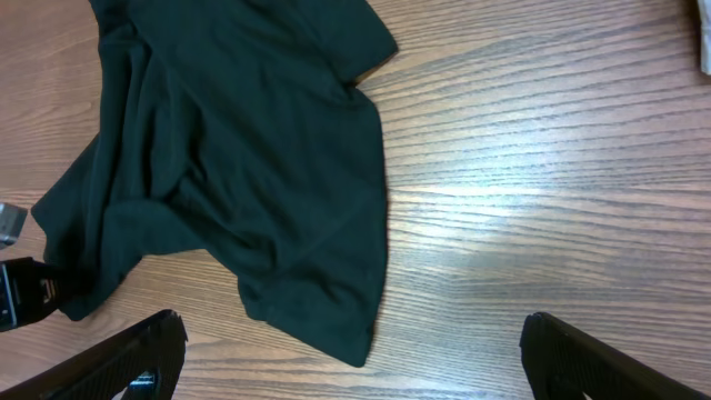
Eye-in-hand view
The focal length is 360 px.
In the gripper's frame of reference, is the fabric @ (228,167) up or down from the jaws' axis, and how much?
down 5.6cm

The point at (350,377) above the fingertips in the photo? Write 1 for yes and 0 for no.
0

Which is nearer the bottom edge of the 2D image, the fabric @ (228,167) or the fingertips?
the fingertips

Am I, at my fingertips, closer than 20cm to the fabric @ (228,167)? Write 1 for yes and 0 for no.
0

